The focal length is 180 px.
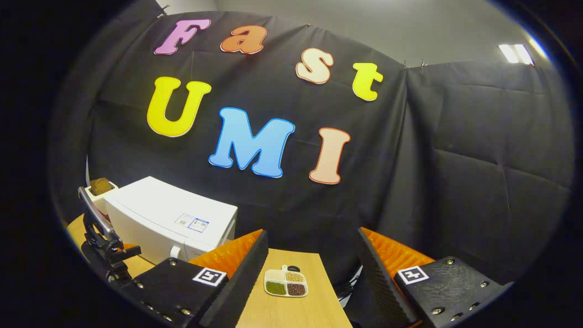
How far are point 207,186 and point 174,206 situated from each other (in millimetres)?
273

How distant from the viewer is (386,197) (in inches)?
31.71

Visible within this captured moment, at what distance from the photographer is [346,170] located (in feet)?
2.77

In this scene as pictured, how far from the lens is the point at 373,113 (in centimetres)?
86.1

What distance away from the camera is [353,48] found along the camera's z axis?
32.04 inches

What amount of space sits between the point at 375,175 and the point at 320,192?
0.33 meters

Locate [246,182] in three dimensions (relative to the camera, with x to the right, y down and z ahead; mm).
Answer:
(-194, 89, 744)

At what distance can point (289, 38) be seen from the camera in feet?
2.39

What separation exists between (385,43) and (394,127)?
31.07 inches

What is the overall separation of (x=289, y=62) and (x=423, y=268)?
3.074 feet

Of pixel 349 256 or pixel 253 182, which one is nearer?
pixel 253 182

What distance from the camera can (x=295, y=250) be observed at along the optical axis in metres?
0.81

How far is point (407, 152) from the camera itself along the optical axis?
2.606ft

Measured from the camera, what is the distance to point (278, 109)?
0.75 m

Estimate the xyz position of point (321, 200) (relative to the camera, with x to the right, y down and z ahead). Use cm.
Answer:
(14.0, 20.0, 82.5)

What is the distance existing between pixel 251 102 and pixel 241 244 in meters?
0.72

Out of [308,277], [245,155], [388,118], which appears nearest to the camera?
[308,277]

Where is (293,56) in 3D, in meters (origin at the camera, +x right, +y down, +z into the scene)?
(-0.008, -0.617, 0.744)

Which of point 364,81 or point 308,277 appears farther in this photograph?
point 364,81

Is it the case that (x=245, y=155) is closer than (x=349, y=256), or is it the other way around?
(x=245, y=155)

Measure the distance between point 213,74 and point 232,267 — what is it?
85.6cm

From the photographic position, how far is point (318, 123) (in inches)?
31.47

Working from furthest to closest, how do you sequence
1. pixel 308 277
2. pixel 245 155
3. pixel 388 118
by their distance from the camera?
pixel 388 118 → pixel 245 155 → pixel 308 277
